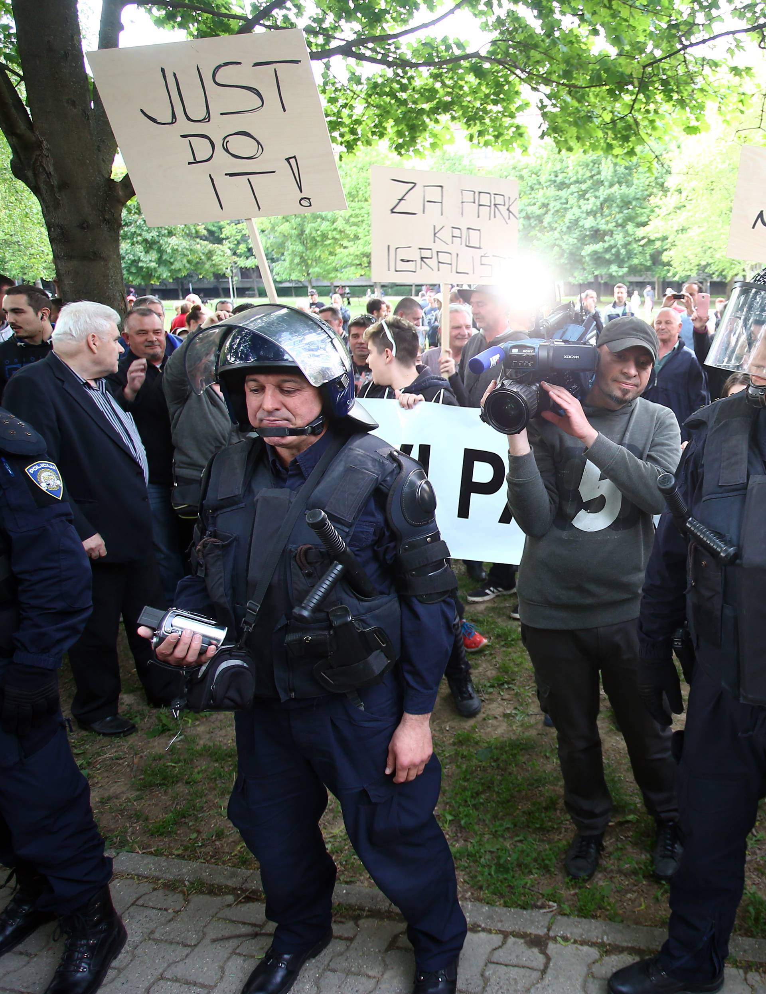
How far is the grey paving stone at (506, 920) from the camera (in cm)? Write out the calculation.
Edge pixels: (462, 908), (551, 919)
True span ≈ 31.6 cm
Span in pixels = √((551 − 462)² + (919 − 908)²) = 90 px
Focal length ≈ 740 px
Depth = focal length × true span / span in pixels = 740 × 31.6 / 90 = 259.8 cm
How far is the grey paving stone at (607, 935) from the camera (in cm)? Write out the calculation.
Edge pixels: (551, 926), (664, 940)
True span ≈ 38.5 cm
Span in pixels = √((664 − 551)² + (940 − 926)²) = 114 px
Depth = focal length × true span / span in pixels = 740 × 38.5 / 114 = 249.9 cm
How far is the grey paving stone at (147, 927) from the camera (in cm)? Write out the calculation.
Edge pixels: (156, 908), (157, 958)
True span ≈ 18.2 cm
Span in pixels = √((157 − 156)² + (958 − 908)²) = 50 px
Depth = focal length × true span / span in pixels = 740 × 18.2 / 50 = 269.4 cm
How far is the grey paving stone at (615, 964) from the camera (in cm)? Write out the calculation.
Edge pixels: (592, 976), (627, 953)
True span ≈ 13.6 cm
Span in pixels = √((627 − 592)² + (976 − 953)²) = 42 px
Depth = focal length × true span / span in pixels = 740 × 13.6 / 42 = 239.6 cm
